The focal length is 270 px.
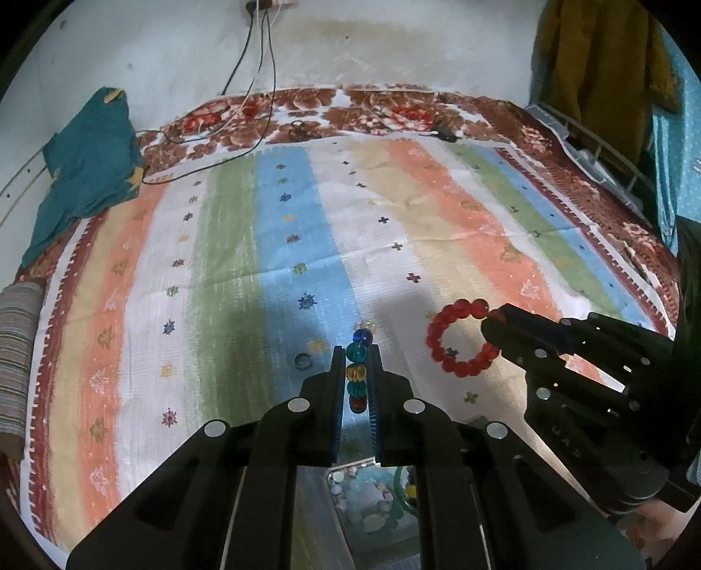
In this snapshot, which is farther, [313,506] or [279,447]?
[313,506]

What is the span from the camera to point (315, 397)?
88mm

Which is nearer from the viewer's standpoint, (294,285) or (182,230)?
(294,285)

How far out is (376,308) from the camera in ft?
1.06

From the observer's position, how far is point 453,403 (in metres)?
0.26

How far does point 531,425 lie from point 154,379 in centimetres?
35.1

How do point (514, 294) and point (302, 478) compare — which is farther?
point (514, 294)

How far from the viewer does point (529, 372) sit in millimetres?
109

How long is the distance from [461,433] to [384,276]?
11.37 inches

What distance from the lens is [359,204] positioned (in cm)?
44.6

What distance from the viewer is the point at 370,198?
458 millimetres

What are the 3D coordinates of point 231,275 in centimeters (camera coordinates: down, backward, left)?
(-1.9, -34.3, 16.9)

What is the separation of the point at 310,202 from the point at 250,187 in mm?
137

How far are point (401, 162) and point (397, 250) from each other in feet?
0.96

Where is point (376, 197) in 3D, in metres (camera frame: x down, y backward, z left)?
(-0.164, -0.463, -0.038)

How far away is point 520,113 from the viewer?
80.3 centimetres

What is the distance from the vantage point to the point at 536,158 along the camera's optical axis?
729 millimetres
